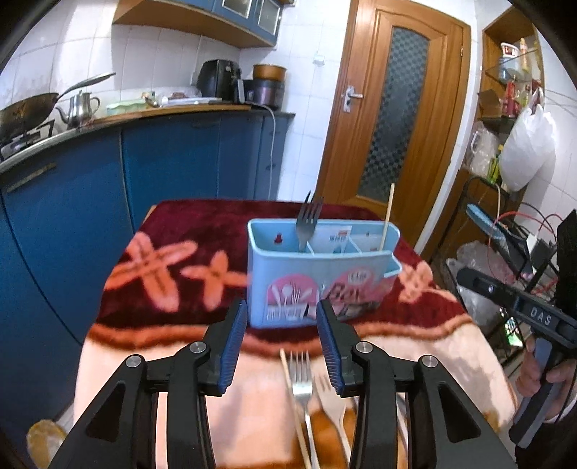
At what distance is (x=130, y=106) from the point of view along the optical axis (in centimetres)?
65.4

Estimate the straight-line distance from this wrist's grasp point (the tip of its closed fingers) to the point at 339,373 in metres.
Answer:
0.07

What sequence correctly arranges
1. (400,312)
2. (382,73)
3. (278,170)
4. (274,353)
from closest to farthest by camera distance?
(274,353) < (400,312) < (382,73) < (278,170)

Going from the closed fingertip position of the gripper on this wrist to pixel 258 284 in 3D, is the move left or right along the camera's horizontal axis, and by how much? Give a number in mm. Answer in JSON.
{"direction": "left", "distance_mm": 24}

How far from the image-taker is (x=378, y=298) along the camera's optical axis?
0.27 m

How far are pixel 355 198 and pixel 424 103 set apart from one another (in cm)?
85.1

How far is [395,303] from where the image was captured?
30.4 cm

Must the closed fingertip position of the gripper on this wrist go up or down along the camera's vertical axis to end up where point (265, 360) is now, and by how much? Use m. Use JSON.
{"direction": "down", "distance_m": 0.083}

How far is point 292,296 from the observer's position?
22.1cm

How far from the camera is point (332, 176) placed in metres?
1.43

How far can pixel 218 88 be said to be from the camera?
905mm

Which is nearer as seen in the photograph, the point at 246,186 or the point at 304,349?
the point at 304,349

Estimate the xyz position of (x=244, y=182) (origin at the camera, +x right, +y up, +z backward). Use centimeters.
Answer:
(-21.9, 35.9, -119.0)

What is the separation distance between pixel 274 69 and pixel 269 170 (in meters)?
0.70

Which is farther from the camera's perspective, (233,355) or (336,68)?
(336,68)

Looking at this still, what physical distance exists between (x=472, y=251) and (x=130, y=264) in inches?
32.26

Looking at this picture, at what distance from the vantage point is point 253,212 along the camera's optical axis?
1.506ft

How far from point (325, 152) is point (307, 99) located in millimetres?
412

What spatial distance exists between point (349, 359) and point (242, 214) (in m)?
0.40

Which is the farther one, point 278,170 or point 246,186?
point 278,170

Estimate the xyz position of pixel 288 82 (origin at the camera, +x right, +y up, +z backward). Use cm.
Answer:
(3.5, 115.9, -126.3)

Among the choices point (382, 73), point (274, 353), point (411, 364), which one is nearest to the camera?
point (411, 364)

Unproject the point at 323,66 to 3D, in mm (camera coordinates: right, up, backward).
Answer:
(266, 1209, -1117)

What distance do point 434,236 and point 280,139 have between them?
1.23 m

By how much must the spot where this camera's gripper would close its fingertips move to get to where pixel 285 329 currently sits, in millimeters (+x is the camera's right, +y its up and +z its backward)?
(3, -61, -118)

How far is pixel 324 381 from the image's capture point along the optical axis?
0.20 meters

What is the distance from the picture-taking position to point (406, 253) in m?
0.42
